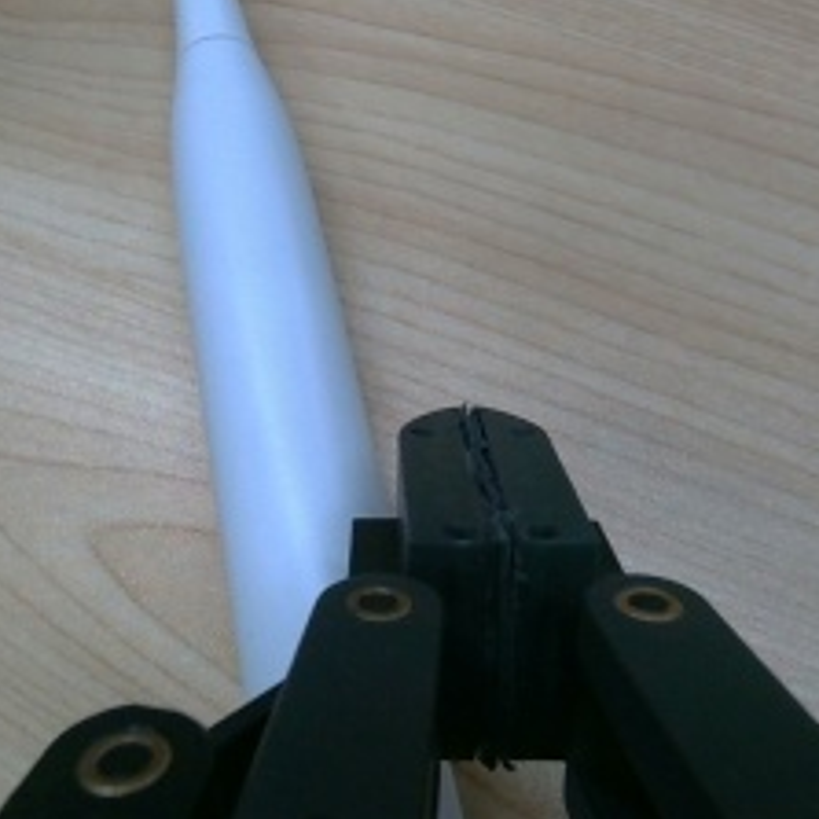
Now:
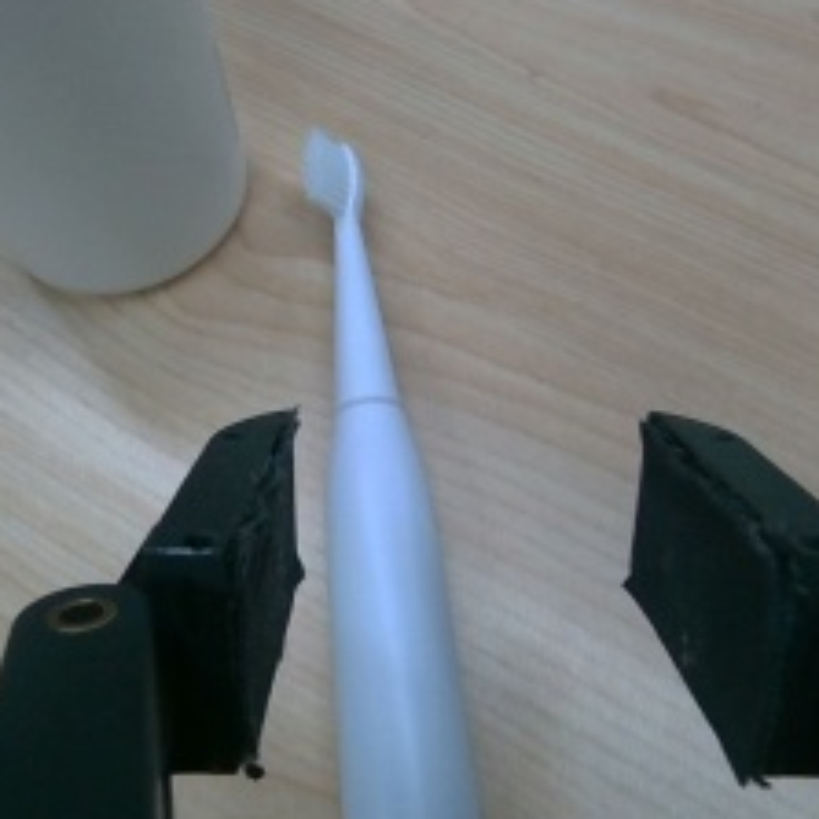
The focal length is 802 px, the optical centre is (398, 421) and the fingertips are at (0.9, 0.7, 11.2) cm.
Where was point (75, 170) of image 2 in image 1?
out of view
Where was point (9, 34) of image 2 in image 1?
out of view
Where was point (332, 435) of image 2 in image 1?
[174, 81]
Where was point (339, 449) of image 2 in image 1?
[182, 92]
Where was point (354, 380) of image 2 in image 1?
[195, 18]
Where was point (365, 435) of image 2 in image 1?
[211, 74]
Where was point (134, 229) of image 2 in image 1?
out of view
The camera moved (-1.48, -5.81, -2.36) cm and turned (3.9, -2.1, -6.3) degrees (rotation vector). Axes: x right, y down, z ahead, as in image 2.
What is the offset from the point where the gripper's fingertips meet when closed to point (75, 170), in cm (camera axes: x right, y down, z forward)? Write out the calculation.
Match in image 1: out of view, so can't triangulate
Depth by eye ≈ 16.9 cm
Right of the camera = (x - centre x) * depth / focal length = (75 - 398) * 16.9 / 802 = -6.8 cm
Down from the camera = (y - centre y) * depth / focal length = (170 - 421) * 16.9 / 802 = -5.3 cm
Offset = (right, down, depth) - fingertips = (-6.8, -5.3, 16.9) - (0.9, 0.7, 11.2) = (-7.7, -6.0, 5.7) cm
Is that point where the fingertips would close? no
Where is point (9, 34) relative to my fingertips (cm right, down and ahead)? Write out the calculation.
Match in image 1: out of view, so can't triangulate
Depth by eye ≈ 13.6 cm
Right of the camera = (x - centre x) * depth / focal length = (9 - 398) * 13.6 / 802 = -6.6 cm
Down from the camera = (y - centre y) * depth / focal length = (34 - 421) * 13.6 / 802 = -6.6 cm
Offset = (right, down, depth) - fingertips = (-6.6, -6.6, 13.6) - (0.9, 0.7, 11.2) = (-7.5, -7.3, 2.4) cm
Is that point where the fingertips would close? no
